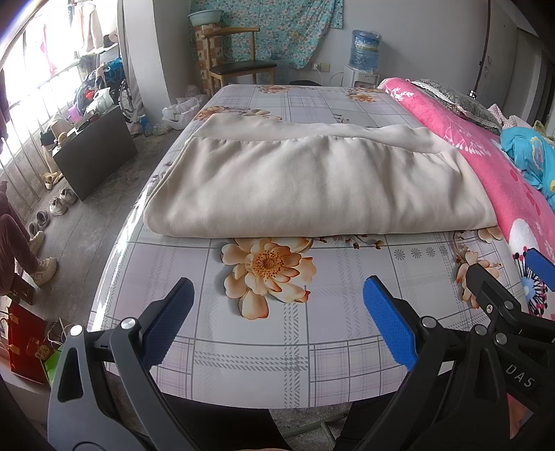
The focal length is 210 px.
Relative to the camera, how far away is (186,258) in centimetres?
21.4

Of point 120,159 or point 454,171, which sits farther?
point 120,159

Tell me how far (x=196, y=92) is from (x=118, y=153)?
86.6cm

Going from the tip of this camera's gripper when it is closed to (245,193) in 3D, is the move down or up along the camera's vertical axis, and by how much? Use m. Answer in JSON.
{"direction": "up", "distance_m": 0.064}

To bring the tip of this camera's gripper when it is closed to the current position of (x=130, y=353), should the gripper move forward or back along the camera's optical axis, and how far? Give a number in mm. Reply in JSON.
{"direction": "back", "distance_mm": 83}

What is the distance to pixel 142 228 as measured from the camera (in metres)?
0.234

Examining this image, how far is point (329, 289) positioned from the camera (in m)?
0.195

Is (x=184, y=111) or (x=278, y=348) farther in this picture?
(x=184, y=111)

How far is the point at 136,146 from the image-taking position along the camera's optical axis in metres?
1.298

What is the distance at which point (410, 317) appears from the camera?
67 millimetres

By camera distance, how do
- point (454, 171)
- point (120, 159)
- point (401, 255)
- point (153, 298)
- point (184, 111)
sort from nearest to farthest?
point (153, 298), point (401, 255), point (454, 171), point (120, 159), point (184, 111)

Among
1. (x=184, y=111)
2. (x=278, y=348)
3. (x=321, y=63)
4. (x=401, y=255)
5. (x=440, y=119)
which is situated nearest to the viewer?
(x=278, y=348)

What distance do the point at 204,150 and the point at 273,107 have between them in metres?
0.273

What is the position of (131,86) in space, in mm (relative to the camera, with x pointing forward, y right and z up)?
(1231, -1279, 1163)

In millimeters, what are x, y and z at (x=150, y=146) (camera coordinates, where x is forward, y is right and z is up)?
(1278, -931, 537)

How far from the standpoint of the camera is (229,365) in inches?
5.83

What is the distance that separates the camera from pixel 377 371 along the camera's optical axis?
139mm

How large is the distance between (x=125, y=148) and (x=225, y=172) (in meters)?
1.373

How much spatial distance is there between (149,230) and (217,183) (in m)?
0.107

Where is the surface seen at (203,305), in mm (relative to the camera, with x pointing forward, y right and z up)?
(183, -72, -81)

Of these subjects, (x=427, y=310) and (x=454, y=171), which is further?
(x=454, y=171)

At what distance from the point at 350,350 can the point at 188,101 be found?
1.732 metres

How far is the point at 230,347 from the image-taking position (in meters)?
0.159

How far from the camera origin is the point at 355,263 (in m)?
0.212

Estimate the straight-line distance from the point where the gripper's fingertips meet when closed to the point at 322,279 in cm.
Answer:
8.6

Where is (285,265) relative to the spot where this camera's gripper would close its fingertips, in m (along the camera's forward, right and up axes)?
(0.081, 0.007, -0.010)

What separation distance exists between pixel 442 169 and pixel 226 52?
2.031 m
